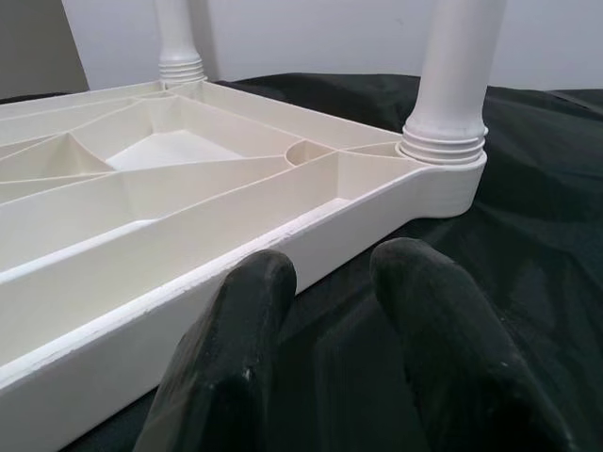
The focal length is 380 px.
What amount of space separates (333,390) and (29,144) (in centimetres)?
27.0

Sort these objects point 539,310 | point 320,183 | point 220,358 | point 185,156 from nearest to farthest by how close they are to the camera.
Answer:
1. point 220,358
2. point 539,310
3. point 320,183
4. point 185,156

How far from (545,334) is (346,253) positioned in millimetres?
96

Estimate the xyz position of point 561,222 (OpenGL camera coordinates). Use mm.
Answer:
(170, -1, -245)

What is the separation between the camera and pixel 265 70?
539 mm

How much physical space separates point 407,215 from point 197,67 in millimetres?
369

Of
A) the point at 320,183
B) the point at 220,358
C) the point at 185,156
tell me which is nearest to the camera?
the point at 220,358

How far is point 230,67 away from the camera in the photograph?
54.0cm

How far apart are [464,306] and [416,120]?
191 millimetres

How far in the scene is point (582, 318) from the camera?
17.0 centimetres

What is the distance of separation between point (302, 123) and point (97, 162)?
0.160m

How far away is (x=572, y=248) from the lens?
22.0 cm

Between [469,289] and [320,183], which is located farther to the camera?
[320,183]

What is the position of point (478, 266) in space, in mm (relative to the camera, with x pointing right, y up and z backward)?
(97, -25, -205)

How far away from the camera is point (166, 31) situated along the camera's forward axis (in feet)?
1.490

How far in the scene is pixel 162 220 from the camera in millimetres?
172

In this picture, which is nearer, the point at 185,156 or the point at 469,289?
the point at 469,289

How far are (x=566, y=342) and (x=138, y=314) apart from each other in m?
0.170

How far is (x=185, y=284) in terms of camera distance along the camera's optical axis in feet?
0.441

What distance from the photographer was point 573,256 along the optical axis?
21.2cm

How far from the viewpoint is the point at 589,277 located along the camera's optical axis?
19.5 cm

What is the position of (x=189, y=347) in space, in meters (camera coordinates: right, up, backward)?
(-0.018, -0.021, -0.063)

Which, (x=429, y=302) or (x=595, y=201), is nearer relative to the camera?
(x=429, y=302)
